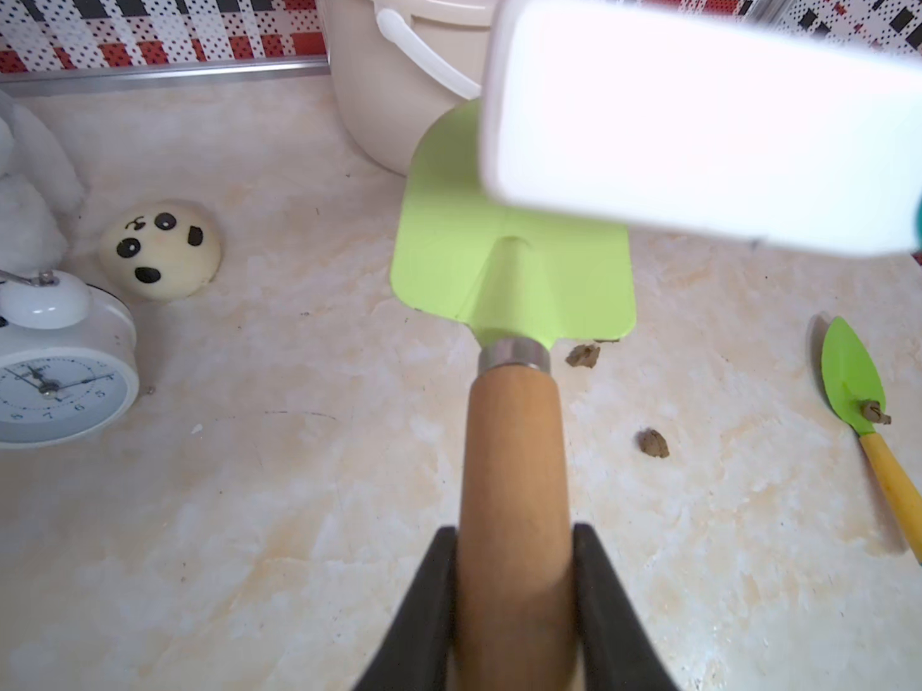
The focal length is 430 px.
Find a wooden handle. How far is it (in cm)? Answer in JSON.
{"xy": [515, 613], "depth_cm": 7.1}
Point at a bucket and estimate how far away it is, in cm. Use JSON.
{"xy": [405, 35], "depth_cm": 25.5}
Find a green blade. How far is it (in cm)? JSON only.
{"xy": [848, 370], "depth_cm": 43.2}
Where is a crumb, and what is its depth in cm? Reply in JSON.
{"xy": [650, 439], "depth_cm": 34.8}
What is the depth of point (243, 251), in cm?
34.9
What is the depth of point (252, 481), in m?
0.28
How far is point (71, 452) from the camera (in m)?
0.27
